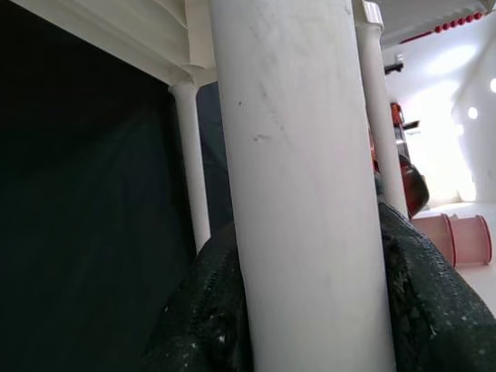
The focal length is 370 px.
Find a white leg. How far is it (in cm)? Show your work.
Location: (307, 220)
Endpoints: (233, 197), (372, 180)
Size in pixels = √((372 − 233)² + (197 − 180)²) = 140 px
Real size ≈ 2.6 cm
Distance = focal length × real size ÷ size in pixels = 370 × 2.6 ÷ 140 = 6.9 cm
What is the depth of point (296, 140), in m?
0.063
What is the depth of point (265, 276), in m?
0.065
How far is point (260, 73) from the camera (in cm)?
6.4
